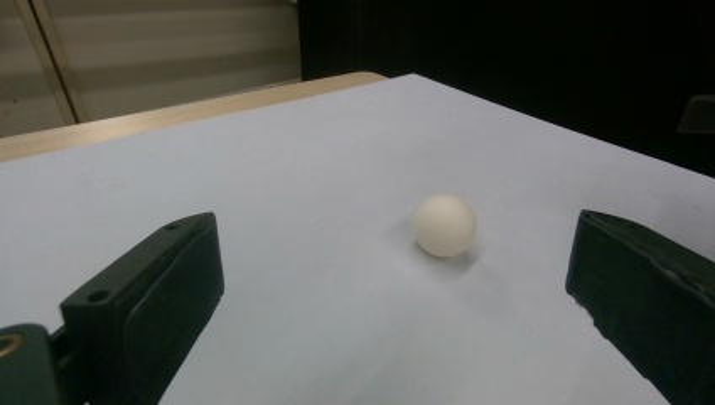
Q1. how far apart point 9,124 and the ball at 446,225
Measure in cm. Reply in plain English.
A1. Roughly 145.6 centimetres in a straight line.

Q2. Looking from the camera, how much further away is point 9,124 than point 113,135 in cm? Reply in plain English.
A2. About 73.5 centimetres further away.

Q3. Say the depth of point 449,102. Measure in cm. Reply in plain English.
A3. Depth: 48.4 centimetres.

